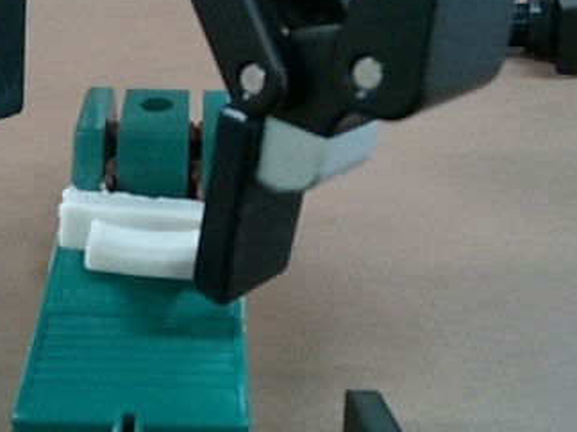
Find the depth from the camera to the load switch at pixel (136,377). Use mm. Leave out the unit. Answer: 128
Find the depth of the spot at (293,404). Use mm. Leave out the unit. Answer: 166
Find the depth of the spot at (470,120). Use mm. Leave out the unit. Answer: 299
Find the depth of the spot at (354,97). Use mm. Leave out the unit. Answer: 102
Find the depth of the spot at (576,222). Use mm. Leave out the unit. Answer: 242
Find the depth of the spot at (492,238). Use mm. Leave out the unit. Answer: 230
